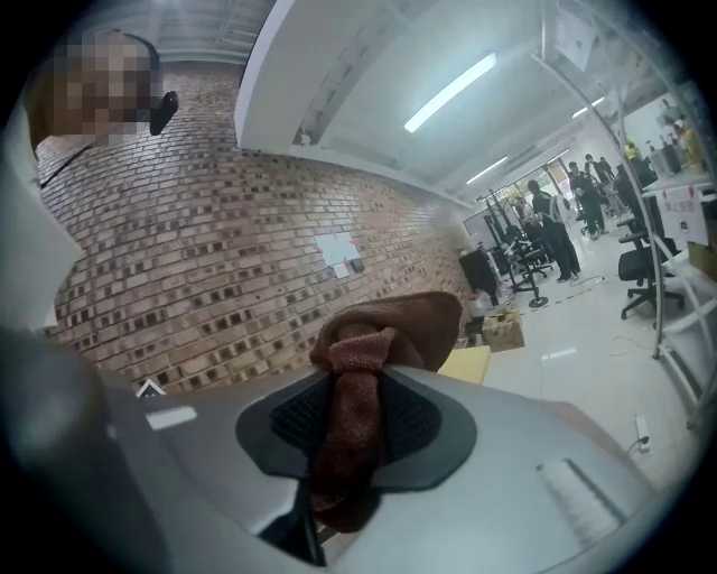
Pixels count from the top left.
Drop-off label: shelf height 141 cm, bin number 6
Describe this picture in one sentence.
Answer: A fisheye view of a bright indoor workspace shows a brown cloth held in a dark gripper above a pale surface, with a brick-patterned wall to the left and several people standing in the background.
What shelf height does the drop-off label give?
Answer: 141 cm
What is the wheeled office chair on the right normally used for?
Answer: It is used for sitting on, usually at a desk.
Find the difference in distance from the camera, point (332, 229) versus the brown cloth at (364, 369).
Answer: about 1068 millimetres
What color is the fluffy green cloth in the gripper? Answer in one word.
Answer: Brown
